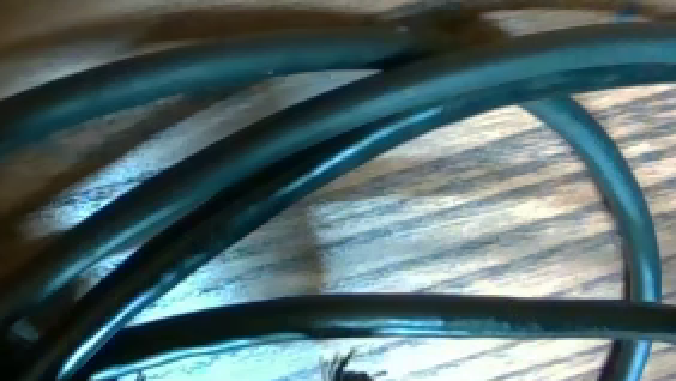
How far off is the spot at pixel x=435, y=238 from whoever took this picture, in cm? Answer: 10.0 cm
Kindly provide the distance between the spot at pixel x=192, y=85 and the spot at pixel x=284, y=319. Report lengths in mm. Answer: 33 mm
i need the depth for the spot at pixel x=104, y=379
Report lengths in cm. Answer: 8.7 cm
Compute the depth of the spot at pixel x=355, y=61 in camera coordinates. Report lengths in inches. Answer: 3.1 in
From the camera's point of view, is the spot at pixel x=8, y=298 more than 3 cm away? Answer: Yes
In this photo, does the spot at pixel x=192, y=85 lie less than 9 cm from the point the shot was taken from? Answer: Yes
